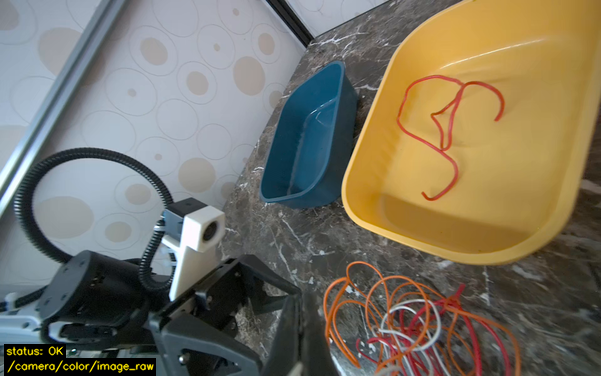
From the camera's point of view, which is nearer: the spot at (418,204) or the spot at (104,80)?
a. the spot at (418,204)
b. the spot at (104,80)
a. the spot at (418,204)
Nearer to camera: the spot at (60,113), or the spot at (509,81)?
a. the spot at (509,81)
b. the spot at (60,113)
a. the spot at (509,81)
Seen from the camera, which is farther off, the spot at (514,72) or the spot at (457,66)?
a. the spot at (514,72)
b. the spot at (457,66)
b. the spot at (457,66)
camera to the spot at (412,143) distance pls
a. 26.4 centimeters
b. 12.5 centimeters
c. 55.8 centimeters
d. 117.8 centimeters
a. 26.4 centimeters
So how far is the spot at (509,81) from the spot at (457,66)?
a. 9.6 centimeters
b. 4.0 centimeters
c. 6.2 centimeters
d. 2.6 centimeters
c. 6.2 centimeters
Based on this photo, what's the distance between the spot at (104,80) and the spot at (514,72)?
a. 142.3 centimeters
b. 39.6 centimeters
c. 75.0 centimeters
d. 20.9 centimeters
c. 75.0 centimeters
